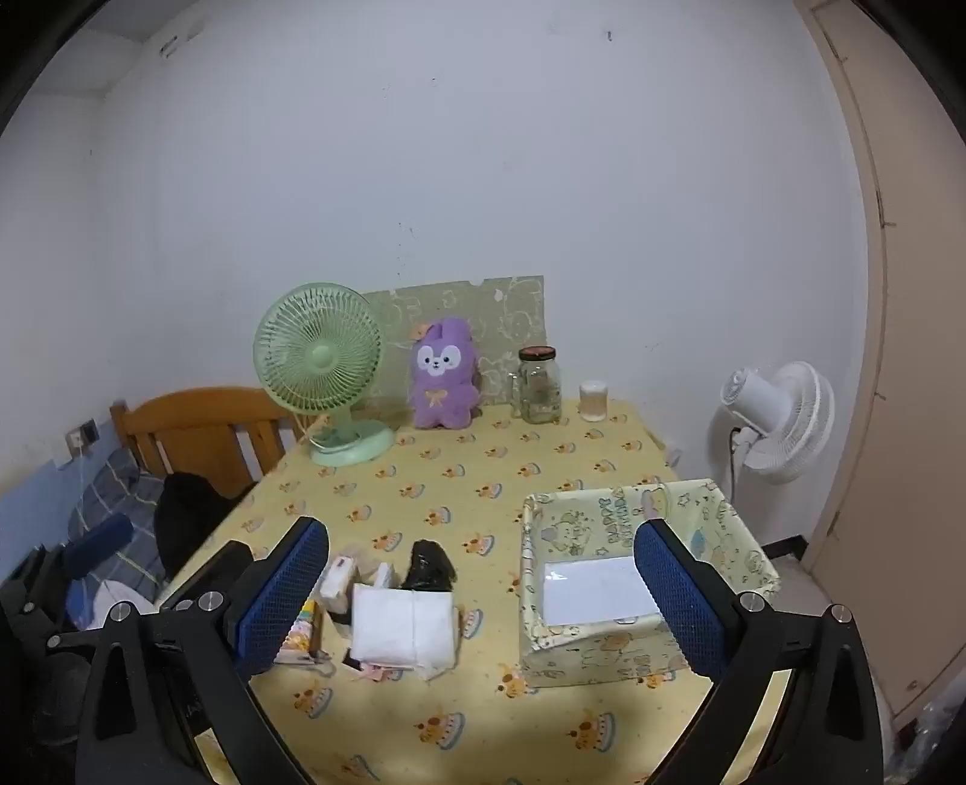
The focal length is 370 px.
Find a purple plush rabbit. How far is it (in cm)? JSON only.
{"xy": [444, 396], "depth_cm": 70.6}
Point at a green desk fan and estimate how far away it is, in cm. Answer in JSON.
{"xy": [320, 339], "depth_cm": 51.1}
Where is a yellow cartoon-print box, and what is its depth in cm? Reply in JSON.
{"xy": [568, 524], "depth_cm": 33.7}
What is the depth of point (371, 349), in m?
0.572
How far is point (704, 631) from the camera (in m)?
0.063
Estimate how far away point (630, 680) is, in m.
0.228
